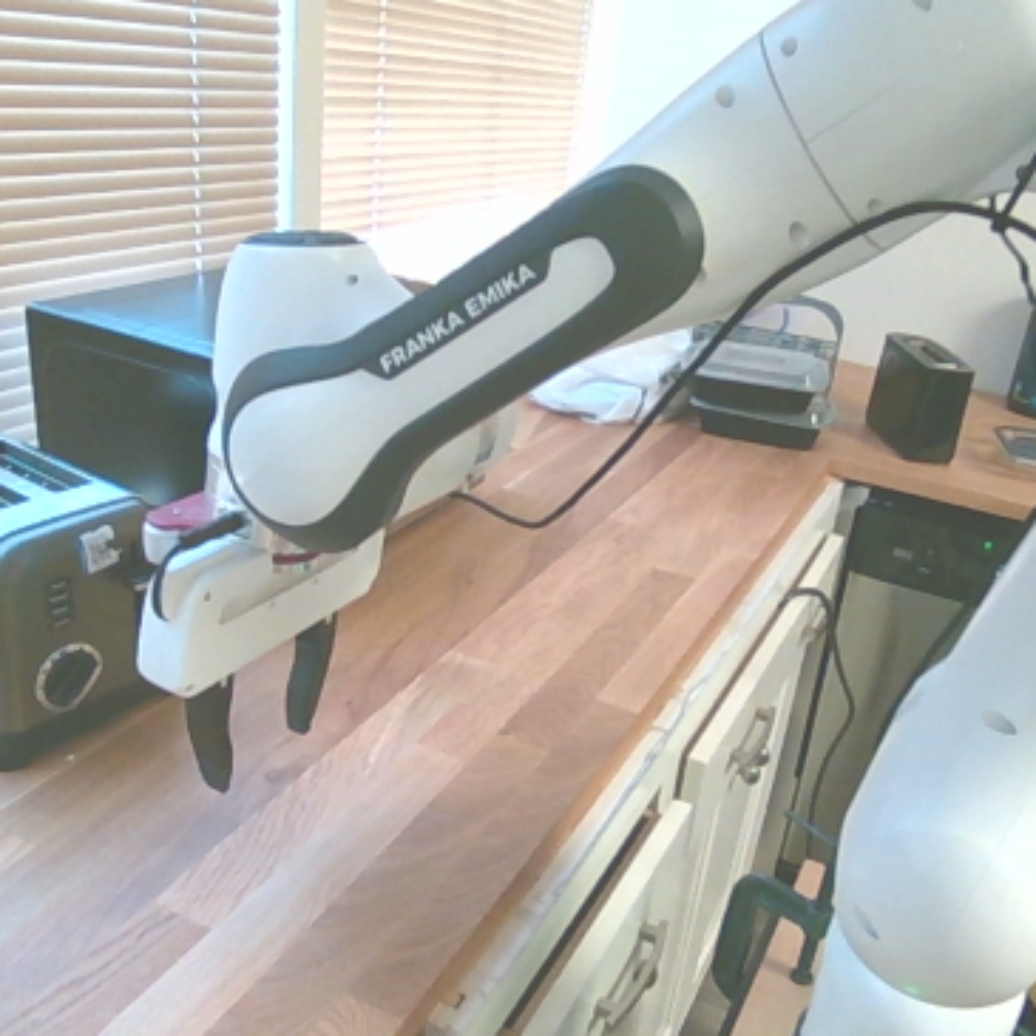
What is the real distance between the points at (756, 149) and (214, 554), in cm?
37.3
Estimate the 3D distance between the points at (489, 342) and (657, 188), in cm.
9.4
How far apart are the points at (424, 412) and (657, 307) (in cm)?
11.2
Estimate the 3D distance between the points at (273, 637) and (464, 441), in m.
0.206
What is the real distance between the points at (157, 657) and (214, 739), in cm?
8.9
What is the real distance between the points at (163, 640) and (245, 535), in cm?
7.6
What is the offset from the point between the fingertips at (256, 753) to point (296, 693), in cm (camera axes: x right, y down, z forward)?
2.2, -3.8, 2.2
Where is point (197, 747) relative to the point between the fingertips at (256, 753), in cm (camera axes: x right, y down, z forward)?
-2.4, -1.2, -5.3
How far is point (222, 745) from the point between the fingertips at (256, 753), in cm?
6.4
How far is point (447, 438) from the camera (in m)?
0.512
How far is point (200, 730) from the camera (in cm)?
70.9
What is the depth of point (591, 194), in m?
0.464
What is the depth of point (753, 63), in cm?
46.7
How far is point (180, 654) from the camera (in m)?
0.632
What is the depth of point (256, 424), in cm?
52.4
